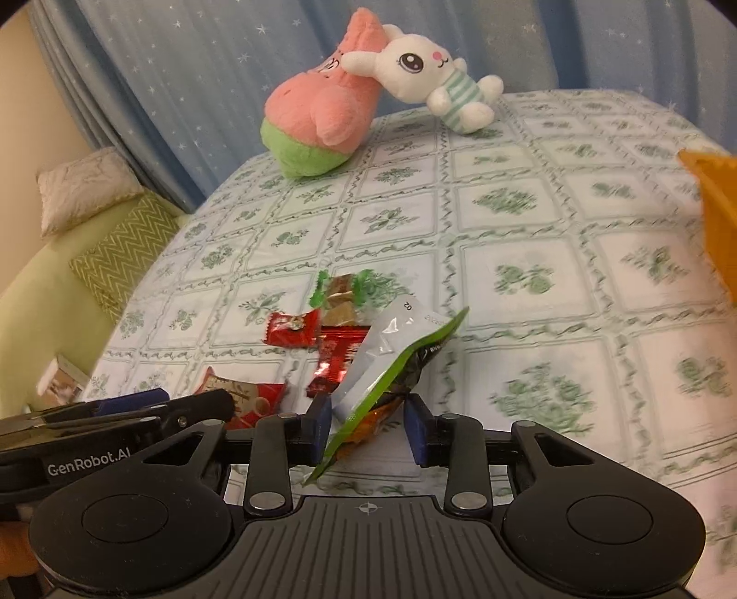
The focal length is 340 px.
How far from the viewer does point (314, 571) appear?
0.134 feet

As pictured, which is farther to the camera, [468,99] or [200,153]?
[200,153]

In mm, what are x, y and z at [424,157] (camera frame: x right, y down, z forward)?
(63, -180, 352)

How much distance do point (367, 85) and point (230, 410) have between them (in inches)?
14.87

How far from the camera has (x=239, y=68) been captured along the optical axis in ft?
2.135

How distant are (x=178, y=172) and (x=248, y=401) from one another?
4.033ft

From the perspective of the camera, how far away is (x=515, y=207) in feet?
0.800

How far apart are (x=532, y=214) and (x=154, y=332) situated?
0.366m

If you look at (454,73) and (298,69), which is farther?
(298,69)

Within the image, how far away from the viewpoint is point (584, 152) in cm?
26.7

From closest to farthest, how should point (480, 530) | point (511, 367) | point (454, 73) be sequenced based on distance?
point (480, 530) → point (511, 367) → point (454, 73)

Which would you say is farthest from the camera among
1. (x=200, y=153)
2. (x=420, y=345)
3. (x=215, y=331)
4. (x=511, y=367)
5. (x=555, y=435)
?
(x=200, y=153)

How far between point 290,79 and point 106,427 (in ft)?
1.386

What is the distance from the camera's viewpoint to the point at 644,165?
0.228 m

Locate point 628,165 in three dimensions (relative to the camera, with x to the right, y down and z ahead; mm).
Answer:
(250, -147, 234)

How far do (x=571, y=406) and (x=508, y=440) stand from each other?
0.269ft

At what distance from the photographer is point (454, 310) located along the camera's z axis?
20.2 centimetres

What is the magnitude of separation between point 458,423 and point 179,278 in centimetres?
37.0

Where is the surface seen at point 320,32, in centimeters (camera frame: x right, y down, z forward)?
(-10.6, -64.7, 57.3)

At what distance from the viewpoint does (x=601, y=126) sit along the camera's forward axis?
299mm

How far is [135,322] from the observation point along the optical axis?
33.4 centimetres

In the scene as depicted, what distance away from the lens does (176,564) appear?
3.6cm

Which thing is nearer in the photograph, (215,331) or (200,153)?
(215,331)
